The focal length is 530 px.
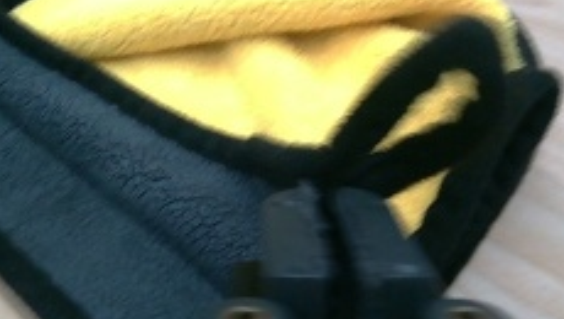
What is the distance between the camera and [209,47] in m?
0.19

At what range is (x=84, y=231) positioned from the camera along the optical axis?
0.16 metres

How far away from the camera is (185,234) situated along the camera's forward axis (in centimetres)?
13.8

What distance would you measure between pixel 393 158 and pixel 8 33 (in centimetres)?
14.7

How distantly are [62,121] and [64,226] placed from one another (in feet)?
0.12

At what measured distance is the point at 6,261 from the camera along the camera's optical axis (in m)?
0.16

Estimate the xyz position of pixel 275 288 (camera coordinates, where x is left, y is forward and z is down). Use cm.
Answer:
(0.1, 7.4, 1.8)

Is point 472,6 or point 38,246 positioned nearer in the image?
point 38,246

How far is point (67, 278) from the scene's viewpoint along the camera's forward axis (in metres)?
0.14

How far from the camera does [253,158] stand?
0.429 ft

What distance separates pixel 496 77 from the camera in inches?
4.24

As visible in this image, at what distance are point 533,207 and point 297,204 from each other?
0.315 feet

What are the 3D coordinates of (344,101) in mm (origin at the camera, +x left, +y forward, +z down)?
(-19, 167, -18)

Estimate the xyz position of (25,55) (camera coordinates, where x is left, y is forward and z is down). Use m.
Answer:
(0.088, 0.186, -0.036)

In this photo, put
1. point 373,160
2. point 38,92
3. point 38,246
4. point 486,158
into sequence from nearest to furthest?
point 373,160 → point 486,158 → point 38,246 → point 38,92

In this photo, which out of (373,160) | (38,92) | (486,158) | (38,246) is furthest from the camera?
(38,92)

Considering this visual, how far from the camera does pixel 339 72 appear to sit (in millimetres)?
175

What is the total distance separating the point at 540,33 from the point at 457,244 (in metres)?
0.12

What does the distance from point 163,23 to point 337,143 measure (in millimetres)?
102

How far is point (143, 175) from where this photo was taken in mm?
156

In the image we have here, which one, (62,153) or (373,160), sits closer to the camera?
(373,160)

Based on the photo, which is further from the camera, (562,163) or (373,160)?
(562,163)

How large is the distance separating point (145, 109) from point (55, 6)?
0.07 meters
